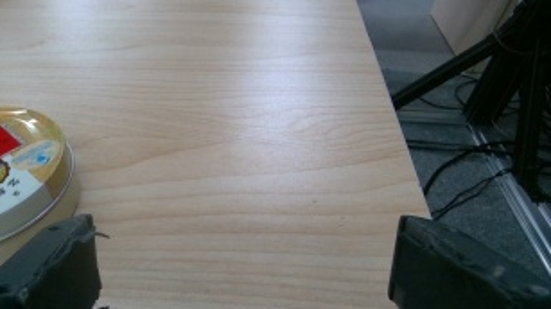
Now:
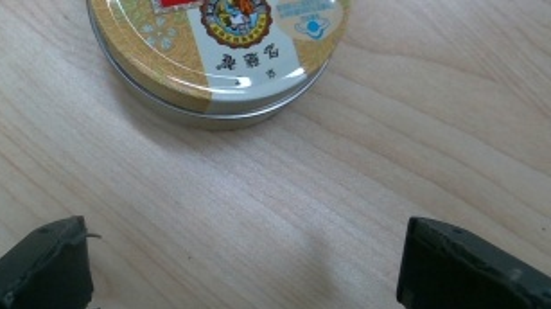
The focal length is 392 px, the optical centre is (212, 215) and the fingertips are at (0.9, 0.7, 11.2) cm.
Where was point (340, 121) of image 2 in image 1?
[116, 212]
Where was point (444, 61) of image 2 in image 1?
[178, 149]
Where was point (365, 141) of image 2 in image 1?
[142, 215]
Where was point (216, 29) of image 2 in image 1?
out of view
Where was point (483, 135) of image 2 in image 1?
[231, 172]
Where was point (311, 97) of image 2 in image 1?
[87, 209]
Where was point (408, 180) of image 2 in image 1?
[190, 222]
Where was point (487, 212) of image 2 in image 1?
[265, 212]
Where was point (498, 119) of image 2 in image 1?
[235, 159]
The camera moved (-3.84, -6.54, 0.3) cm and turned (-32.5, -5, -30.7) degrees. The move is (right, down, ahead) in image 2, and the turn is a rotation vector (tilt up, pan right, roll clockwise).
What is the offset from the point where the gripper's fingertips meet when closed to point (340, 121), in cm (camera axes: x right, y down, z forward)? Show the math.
Match in image 1: (116, 212)
Lens distortion: small
With the camera's turn undone = (116, 212) rotated by (32.5, 5, 30.7) degrees = (220, -79)
Shift in y = -79 − 121 = -200 px
Pixels from centre = -79 − 215 = -294 px
Depth = (focal length × move down − pixels from centre × move ahead) ÷ shift = (392 × (-6.54) − (-294) × 0.3) ÷ (-200) = (-2563.68 − (-88.2)) ÷ (-200) = -2475.48 ÷ (-200) = 12.4 cm
Right of the camera = (x − centre x) × depth ÷ focal length = (340 − 212) × 12.4 ÷ 392 = 4.0 cm
Down from the camera = (y − centre y) × depth ÷ focal length = (121 − 215) × 12.4 ÷ 392 = -3.0 cm
From the fingertips = (right, down, depth) − fingertips = (4.0, -3.0, 12.4) − (0.9, 0.7, 11.2) = (3.1, -3.7, 1.2) cm
Between the fingers? no
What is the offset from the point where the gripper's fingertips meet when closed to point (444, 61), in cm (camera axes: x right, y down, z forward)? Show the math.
Match in image 1: (178, 149)
Lens distortion: small
With the camera's turn undone = (178, 149) rotated by (32.5, 5, 30.7) degrees = (330, -127)
Shift in y = -127 − 61 = -188 px
Pixels from centre = -127 − 215 = -342 px
Depth = (focal length × move down − pixels from centre × move ahead) ÷ shift = (392 × (-6.54) − (-342) × 0.3) ÷ (-188) = (-2563.68 − (-102.6)) ÷ (-188) = -2461.08 ÷ (-188) = 13.1 cm
Right of the camera = (x − centre x) × depth ÷ focal length = (444 − 212) × 13.1 ÷ 392 = 7.8 cm
Down from the camera = (y − centre y) × depth ÷ focal length = (61 − 215) × 13.1 ÷ 392 = -5.1 cm
From the fingertips = (right, down, depth) − fingertips = (7.8, -5.1, 13.1) − (0.9, 0.7, 11.2) = (6.9, -5.8, 1.9) cm
Between the fingers? no
